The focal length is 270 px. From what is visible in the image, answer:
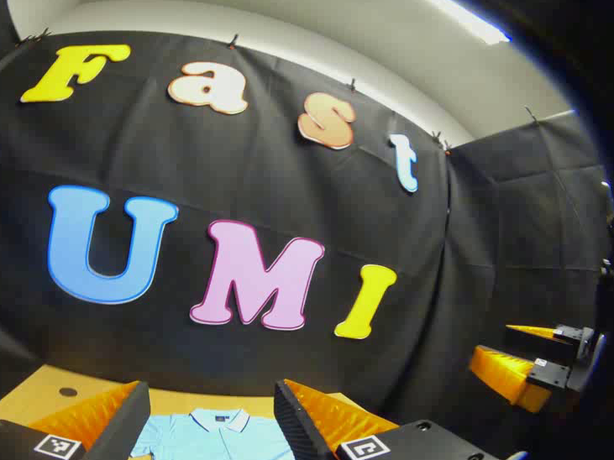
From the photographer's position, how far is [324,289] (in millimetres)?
814

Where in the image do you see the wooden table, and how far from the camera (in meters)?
(40, 401), 0.272 meters

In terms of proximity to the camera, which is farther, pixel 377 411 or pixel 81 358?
pixel 377 411

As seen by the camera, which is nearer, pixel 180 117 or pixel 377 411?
pixel 180 117

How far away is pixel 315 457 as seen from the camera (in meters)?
0.066

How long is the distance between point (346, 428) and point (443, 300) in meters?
1.080

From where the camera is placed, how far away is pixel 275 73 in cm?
88.1

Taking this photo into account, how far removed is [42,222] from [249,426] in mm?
855

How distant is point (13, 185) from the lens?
371 millimetres

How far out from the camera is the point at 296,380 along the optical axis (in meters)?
0.802

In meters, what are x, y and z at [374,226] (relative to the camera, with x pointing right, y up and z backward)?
(0.232, 0.019, -0.905)

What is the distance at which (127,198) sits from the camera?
549 millimetres

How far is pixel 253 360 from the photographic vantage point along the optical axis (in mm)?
720

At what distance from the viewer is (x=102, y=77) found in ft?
1.756

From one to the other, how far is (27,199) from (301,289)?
82.7 centimetres

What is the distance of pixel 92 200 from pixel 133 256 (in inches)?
7.77

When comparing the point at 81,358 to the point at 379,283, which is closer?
the point at 81,358

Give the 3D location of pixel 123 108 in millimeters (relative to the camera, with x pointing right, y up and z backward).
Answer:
(-472, 423, -563)
